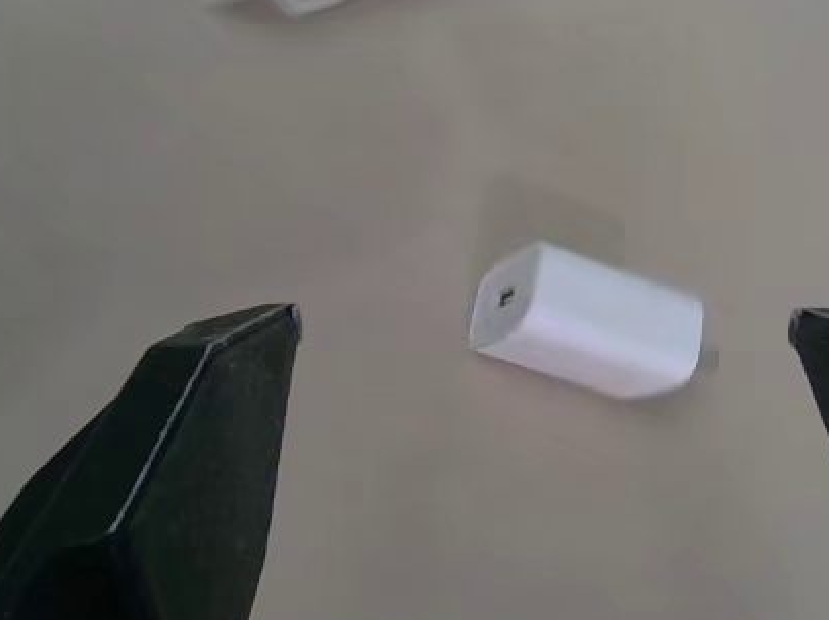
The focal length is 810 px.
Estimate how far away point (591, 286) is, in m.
0.19
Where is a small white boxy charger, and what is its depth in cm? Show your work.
Position in the image: (597, 325)
Edge pixels: (481, 287), (698, 359)
Span in pixels = √((698 - 481)² + (359 - 287)²) = 229 px
True span ≈ 5.7 cm
Depth = focal length × true span / span in pixels = 810 × 5.7 / 229 = 20.2 cm
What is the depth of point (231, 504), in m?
0.08
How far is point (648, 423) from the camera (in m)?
0.21
